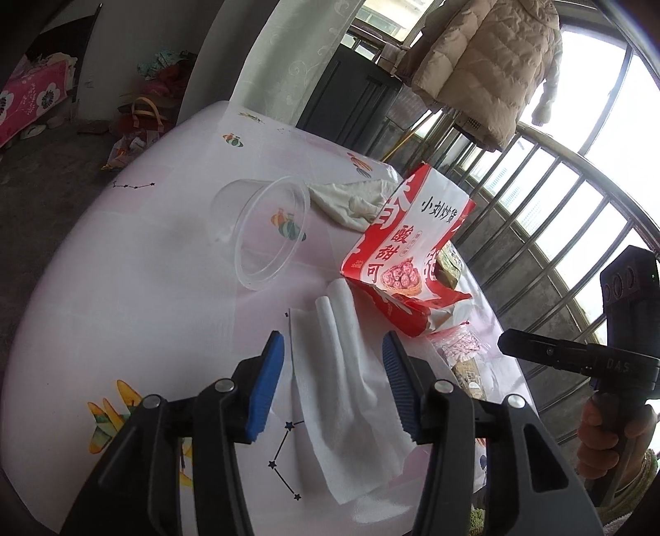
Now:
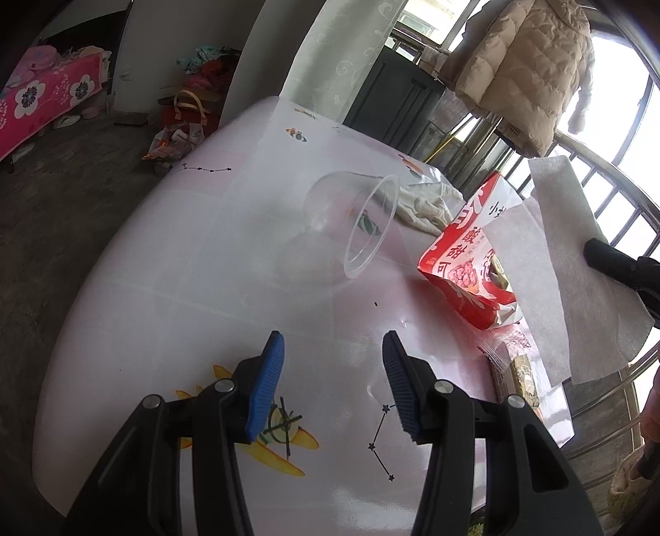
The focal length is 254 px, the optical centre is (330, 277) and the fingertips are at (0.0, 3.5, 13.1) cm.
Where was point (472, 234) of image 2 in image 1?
[403, 233]
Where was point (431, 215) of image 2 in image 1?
[368, 214]
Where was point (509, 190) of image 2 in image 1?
[446, 183]
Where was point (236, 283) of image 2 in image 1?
[139, 301]
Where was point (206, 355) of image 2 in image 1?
[108, 372]
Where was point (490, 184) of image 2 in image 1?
[419, 178]
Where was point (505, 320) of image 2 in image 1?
[440, 324]
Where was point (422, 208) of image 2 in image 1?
[357, 207]
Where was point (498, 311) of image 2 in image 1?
[429, 316]
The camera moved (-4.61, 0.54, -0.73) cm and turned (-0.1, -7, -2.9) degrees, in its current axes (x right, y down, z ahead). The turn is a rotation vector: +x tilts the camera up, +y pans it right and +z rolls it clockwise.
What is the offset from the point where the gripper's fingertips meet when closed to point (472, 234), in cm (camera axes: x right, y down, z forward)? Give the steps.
Same point in image 1: (403, 233)
Lens distortion: too large to triangulate
Depth ≈ 22.4 cm
Right of the camera ≈ 14.4 cm
Down from the camera ≈ -4.4 cm
Offset = (right, down, depth) - fingertips = (14.4, -4.4, 22.4) - (0.0, 3.5, 13.1) = (14.4, -7.9, 9.3) cm
Would closing now pinch that exact spot? no
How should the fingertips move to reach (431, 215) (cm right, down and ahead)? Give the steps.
Same point in image 1: (368, 214)
Lens distortion: too large to triangulate
Depth ≈ 32.6 cm
Right of the camera ≈ 14.0 cm
Down from the camera ≈ -8.6 cm
Offset = (right, down, depth) - fingertips = (14.0, -8.6, 32.6) - (0.0, 3.5, 13.1) = (14.0, -12.1, 19.5) cm
Would closing now pinch that exact spot? no
